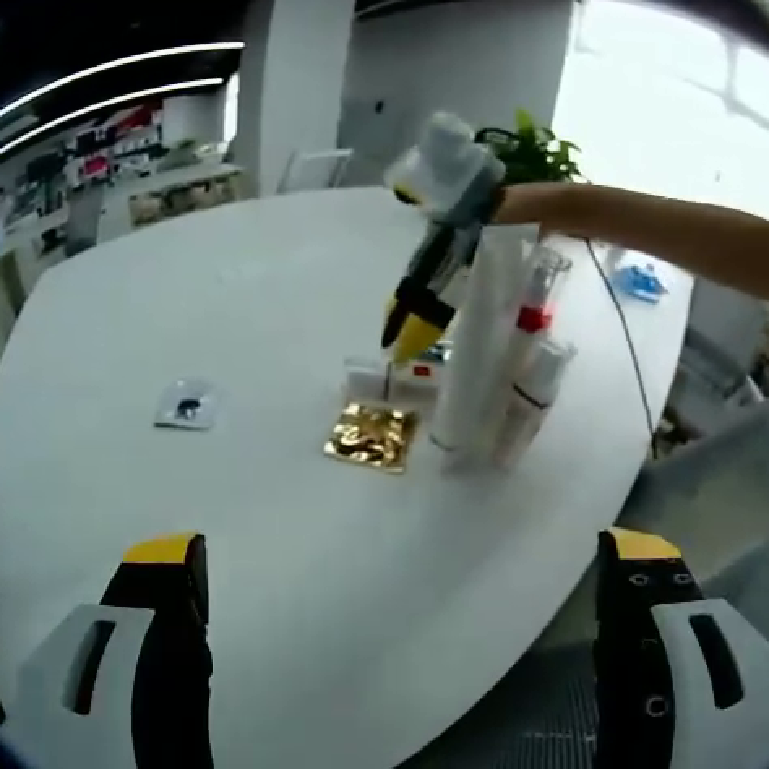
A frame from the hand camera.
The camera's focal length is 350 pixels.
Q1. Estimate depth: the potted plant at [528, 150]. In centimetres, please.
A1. 77.1 cm

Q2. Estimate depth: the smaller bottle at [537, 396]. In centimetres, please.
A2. 20.9 cm

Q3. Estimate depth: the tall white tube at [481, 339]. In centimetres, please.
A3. 17.5 cm

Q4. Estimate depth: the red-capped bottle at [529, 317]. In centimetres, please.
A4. 20.4 cm

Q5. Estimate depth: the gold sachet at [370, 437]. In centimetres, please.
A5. 27.9 cm

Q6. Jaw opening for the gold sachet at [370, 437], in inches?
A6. 2.5 in

